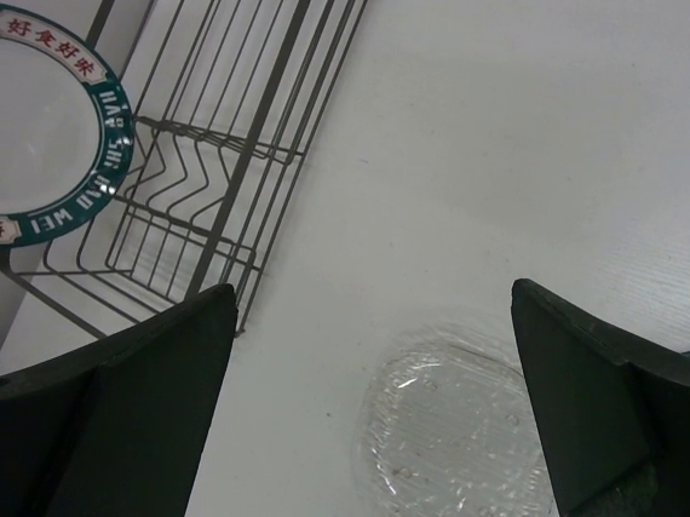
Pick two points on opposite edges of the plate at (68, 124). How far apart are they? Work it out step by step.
Physical span ≈ 17.1 cm
Edge pixels: (67, 30), (67, 231)
Span in pixels = 231 - 30 = 201 px
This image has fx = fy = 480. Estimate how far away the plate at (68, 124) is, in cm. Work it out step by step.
Distance = focal length × physical span / span in pixels = 480 × 17.1 / 201 = 40.8 cm
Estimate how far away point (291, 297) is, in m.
0.423
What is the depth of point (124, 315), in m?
0.501
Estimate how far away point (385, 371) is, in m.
0.371
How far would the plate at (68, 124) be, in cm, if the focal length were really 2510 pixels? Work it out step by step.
Distance = focal length × physical span / span in pixels = 2510 × 17.1 / 201 = 213.5 cm
